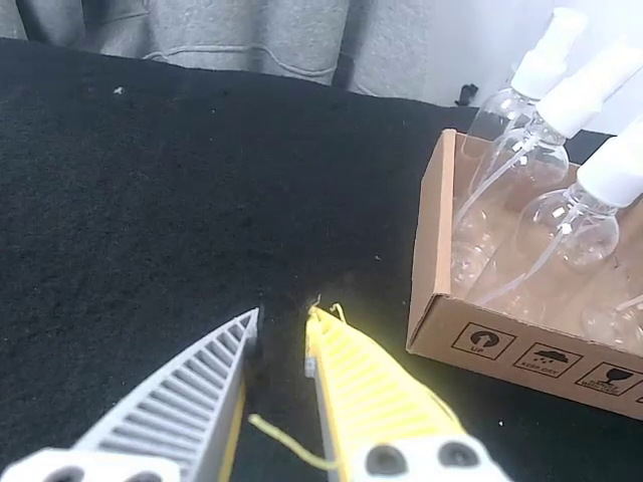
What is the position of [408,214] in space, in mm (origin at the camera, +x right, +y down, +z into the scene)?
(70, -15, 329)

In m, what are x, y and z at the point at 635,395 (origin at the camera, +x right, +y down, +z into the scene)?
(0.153, 0.075, 0.214)

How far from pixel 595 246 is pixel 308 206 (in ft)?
0.580

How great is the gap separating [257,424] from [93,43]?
0.551 metres

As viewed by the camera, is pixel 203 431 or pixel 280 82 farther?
pixel 280 82

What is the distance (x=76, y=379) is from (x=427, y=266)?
0.181 metres

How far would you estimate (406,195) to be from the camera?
1.129 ft

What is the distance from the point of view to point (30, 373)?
0.211 metres

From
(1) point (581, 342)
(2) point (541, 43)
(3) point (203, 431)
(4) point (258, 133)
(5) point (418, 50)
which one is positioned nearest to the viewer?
(3) point (203, 431)

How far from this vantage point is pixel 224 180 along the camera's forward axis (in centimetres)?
32.7

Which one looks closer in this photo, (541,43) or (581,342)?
(581,342)

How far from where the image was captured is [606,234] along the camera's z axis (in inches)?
7.55

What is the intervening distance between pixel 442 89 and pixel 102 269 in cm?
57.4

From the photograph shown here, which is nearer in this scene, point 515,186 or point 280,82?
point 515,186

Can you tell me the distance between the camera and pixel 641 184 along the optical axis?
17.3 centimetres

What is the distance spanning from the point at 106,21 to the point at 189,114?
0.945ft

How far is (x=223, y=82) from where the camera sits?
0.421m

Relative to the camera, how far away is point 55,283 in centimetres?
24.7

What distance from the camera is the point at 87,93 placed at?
37.5cm

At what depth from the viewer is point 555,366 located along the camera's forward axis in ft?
0.709

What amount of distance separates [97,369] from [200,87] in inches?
10.77

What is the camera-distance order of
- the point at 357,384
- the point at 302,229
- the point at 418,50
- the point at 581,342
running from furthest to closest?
the point at 418,50, the point at 302,229, the point at 581,342, the point at 357,384

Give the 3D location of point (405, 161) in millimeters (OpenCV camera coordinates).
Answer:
(78, -61, 376)
